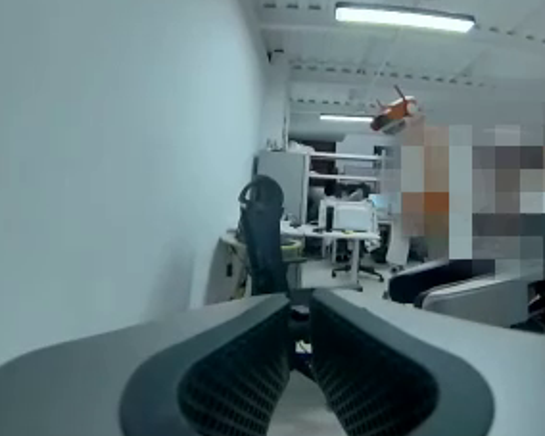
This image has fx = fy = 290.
Input: Say the depth of point (375, 289).
Output: The distance from the camera to point (375, 289) is 3.08 meters.
Input: Say the depth of point (302, 58).
Output: The distance from the camera to point (302, 58) is 3.40 meters.
Input: Say the depth of point (187, 62).
Output: The distance from the camera to point (187, 62) is 1.22 meters.
Input: Say the depth of point (281, 143).
Output: The distance from the camera to point (281, 143) is 3.33 meters.
